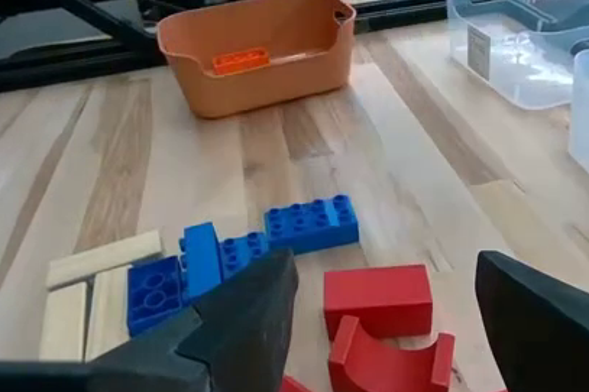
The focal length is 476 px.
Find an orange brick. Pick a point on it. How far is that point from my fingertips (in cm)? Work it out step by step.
Where the fingertips would meet: pixel (396, 271), depth ~ 10.9 cm
Orange brick: pixel (241, 58), depth ~ 56.9 cm
Forward = object depth - fingertip depth = 56.9 - 10.9 = 46.0 cm
Right of the fingertips ~ -14.2 cm
Down from the fingertips ~ -17.7 cm
Distance = sqrt(forward**2 + right**2 + down**2) = sqrt(46.0**2 + (-14.2)**2 + (-17.7)**2) = 51.3 cm
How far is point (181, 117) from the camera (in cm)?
51.7
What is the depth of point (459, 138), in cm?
43.9
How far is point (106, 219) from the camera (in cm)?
38.5
